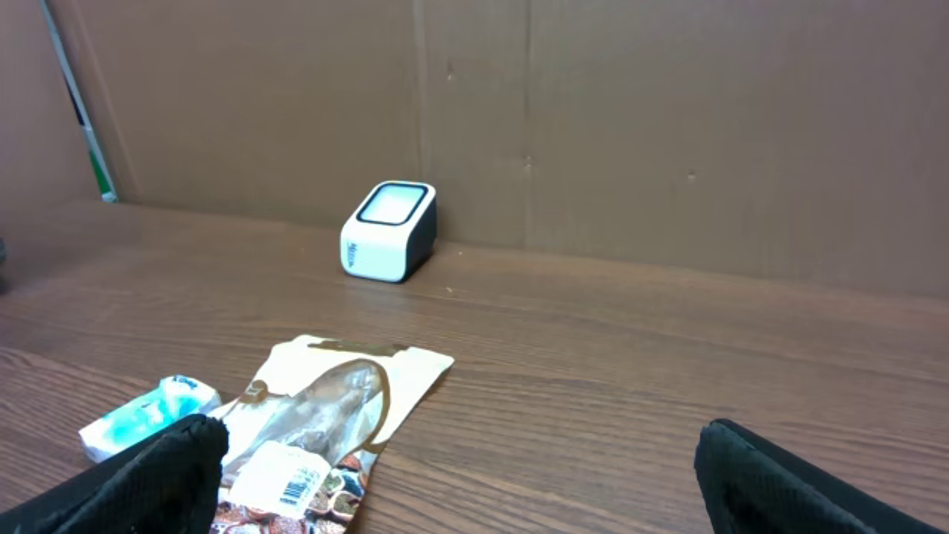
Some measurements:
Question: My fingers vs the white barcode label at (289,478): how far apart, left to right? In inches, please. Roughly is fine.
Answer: left by 4

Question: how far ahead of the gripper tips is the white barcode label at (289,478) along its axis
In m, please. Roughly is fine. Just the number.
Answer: 0.13

